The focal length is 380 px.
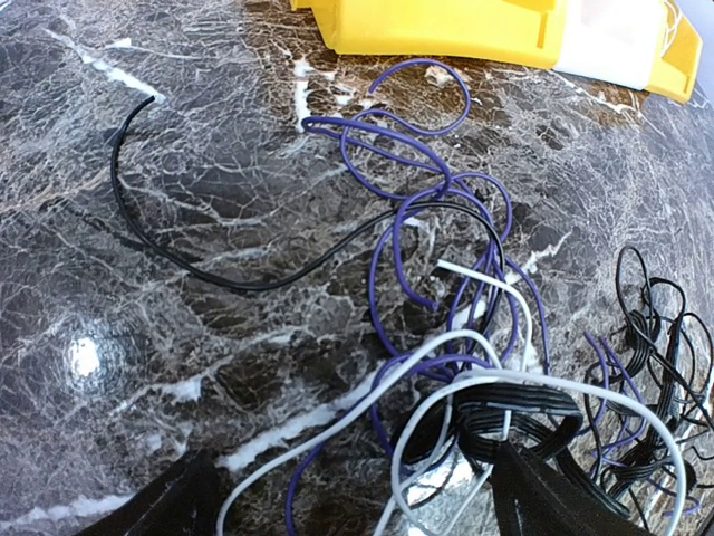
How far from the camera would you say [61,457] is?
8.3 centimetres

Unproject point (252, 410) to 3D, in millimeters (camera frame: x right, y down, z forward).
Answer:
(-28, 41, 105)

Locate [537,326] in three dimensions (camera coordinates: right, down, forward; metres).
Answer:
(0.078, 0.023, 0.143)

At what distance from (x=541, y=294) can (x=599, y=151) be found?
0.12 metres

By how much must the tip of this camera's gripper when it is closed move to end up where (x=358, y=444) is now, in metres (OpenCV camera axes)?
(0.001, 0.001, 0.019)

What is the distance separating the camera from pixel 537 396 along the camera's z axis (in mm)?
92

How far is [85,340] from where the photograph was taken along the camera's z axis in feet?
0.31

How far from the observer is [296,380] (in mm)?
111

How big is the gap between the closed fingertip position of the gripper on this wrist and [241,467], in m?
0.04

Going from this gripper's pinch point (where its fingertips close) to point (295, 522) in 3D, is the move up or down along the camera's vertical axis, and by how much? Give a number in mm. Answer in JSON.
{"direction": "down", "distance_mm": 23}

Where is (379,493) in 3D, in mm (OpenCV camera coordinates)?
(10, 72, 109)

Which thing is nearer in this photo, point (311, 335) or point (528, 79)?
point (311, 335)

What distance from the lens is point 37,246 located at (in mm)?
96

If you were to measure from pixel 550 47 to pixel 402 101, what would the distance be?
3.29 inches

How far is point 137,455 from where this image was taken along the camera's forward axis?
0.09 m

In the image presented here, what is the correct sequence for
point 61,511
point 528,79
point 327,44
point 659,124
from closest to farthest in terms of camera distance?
point 61,511 → point 327,44 → point 528,79 → point 659,124

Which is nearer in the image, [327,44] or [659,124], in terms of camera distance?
[327,44]

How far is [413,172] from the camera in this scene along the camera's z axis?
143 mm

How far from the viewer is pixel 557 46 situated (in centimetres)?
14.7

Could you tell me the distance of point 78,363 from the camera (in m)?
0.09

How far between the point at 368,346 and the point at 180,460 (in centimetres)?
6.8

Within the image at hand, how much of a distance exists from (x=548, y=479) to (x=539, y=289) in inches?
3.71

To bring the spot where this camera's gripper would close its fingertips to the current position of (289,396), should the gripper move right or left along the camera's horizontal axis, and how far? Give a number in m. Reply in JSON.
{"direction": "left", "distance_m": 0.020}

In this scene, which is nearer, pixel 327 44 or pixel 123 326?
pixel 123 326

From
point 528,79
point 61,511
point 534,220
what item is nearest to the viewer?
point 61,511

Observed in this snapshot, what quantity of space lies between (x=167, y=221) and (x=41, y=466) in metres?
0.09

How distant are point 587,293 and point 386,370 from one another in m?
0.11
